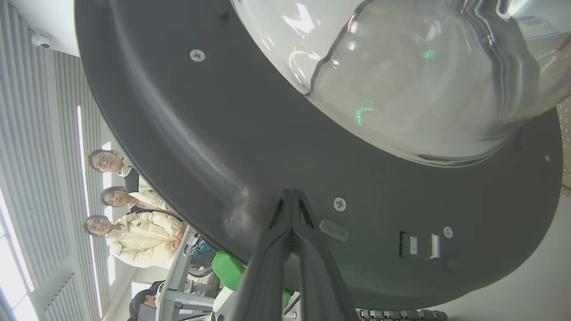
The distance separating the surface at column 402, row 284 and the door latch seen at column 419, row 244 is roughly 2 centimetres.
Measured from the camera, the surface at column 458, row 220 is 12 centimetres away.
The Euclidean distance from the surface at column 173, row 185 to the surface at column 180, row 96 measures 4 centimetres.
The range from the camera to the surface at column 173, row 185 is 9 centimetres.
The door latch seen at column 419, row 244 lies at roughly 11 centimetres from the camera.
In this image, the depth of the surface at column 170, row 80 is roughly 10 centimetres.
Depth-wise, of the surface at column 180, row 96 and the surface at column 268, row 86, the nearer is the surface at column 180, row 96.
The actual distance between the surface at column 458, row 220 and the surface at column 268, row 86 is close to 13 centimetres.
